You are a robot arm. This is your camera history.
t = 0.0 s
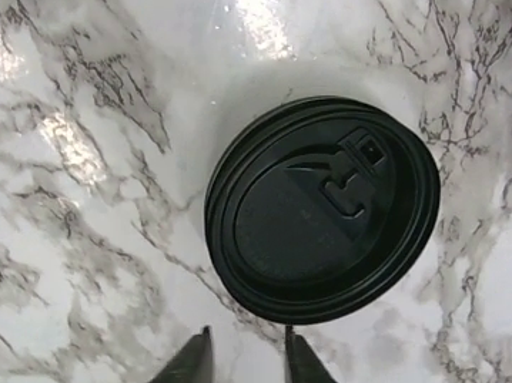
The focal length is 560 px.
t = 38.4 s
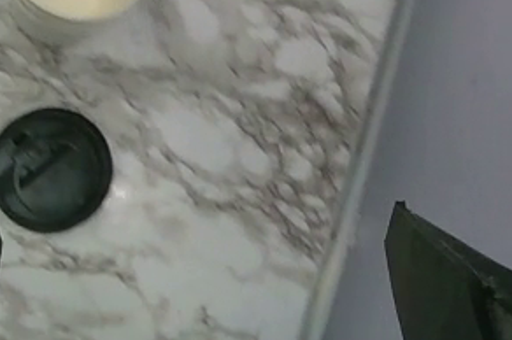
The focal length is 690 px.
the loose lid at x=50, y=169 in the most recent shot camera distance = 0.51 meters
